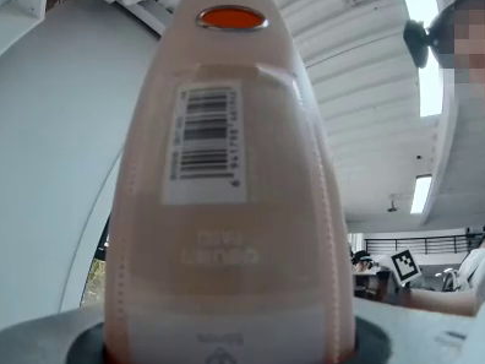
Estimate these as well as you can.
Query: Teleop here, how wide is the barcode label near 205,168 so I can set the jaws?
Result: 3.4 cm
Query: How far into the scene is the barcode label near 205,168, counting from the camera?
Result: Depth: 7.9 cm.
